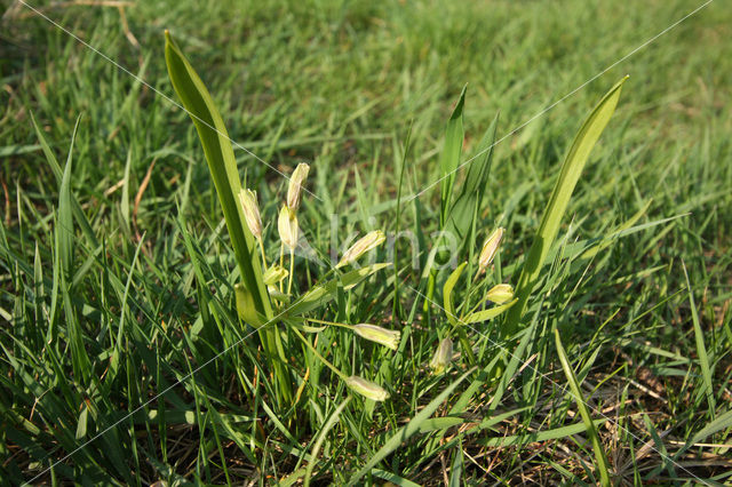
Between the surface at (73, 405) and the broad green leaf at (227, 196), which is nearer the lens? The broad green leaf at (227, 196) is closest.
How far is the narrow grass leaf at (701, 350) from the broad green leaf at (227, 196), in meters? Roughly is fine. Close to 0.22 m.
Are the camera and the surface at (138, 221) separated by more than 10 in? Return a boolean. True
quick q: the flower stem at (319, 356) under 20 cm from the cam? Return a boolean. False
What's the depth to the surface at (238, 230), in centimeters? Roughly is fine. The camera is 25 cm from the surface at (238, 230).
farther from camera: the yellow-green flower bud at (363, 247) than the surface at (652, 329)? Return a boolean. False
